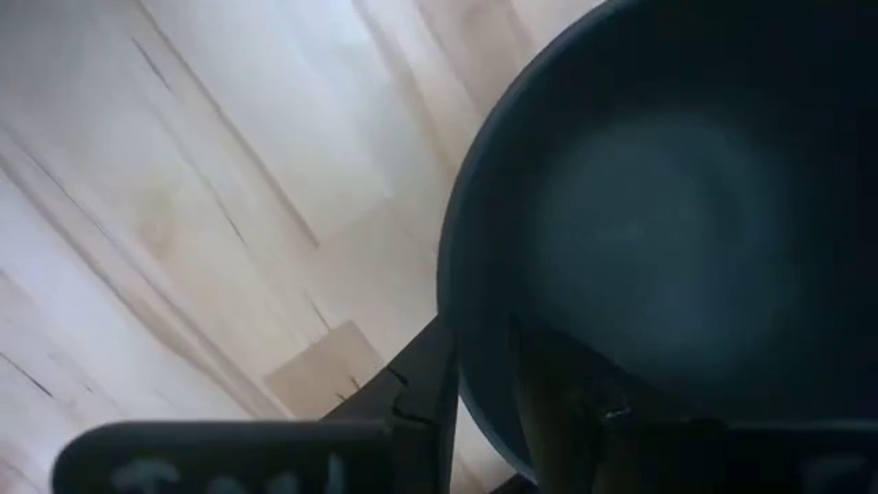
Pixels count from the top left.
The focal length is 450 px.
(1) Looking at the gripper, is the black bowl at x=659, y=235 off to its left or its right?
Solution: Right
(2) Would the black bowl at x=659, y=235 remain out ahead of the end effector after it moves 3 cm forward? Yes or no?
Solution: Yes
